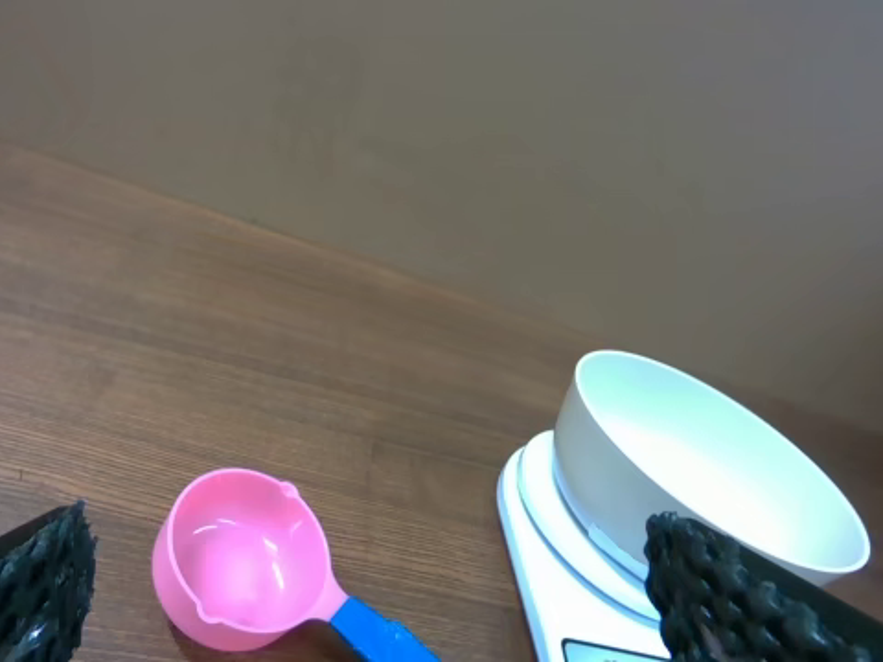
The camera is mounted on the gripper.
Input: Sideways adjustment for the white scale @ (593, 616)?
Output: 10.6 cm to the right
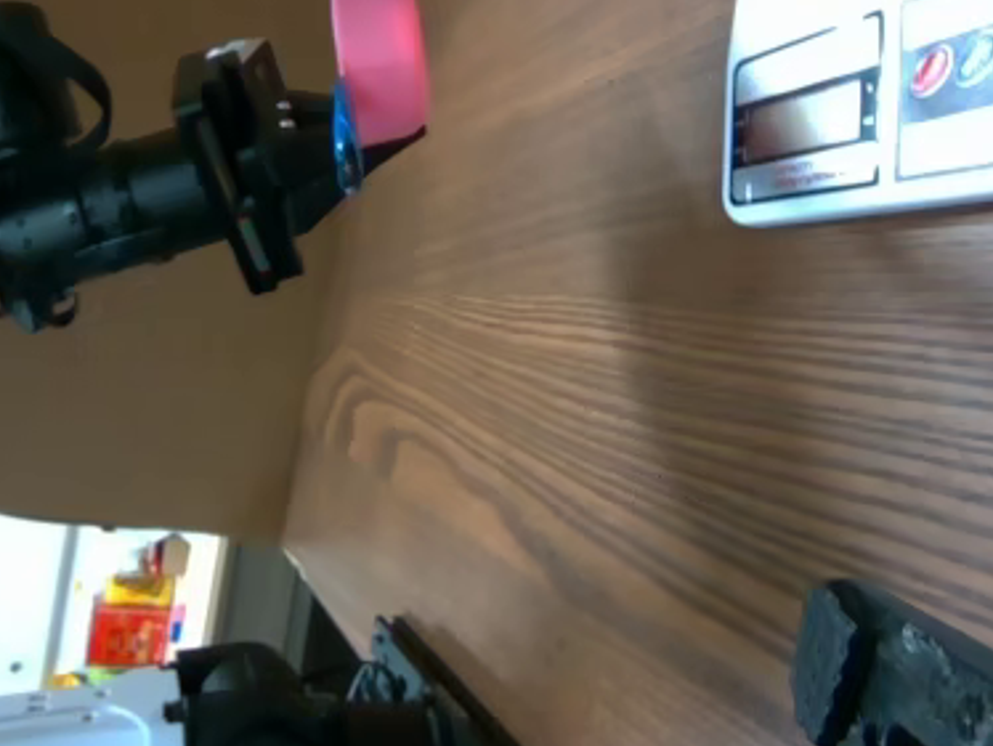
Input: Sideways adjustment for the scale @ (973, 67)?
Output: 15.6 cm to the right
